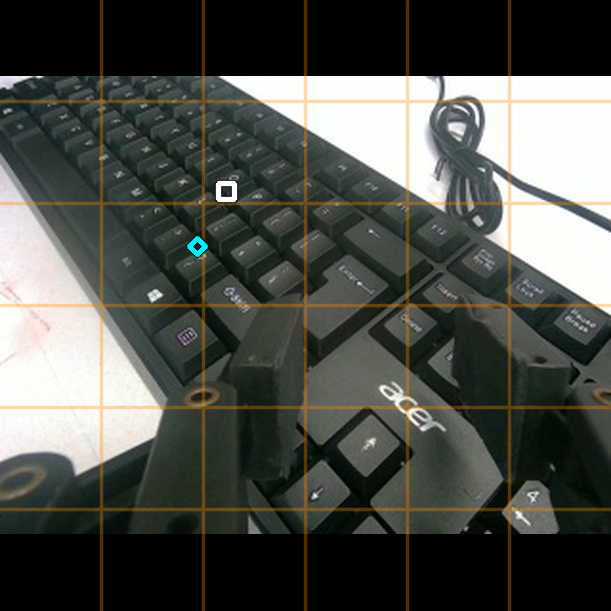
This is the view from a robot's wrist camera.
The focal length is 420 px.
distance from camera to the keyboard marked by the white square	18.7 cm
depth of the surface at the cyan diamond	16.9 cm
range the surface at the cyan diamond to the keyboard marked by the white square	3.3 cm
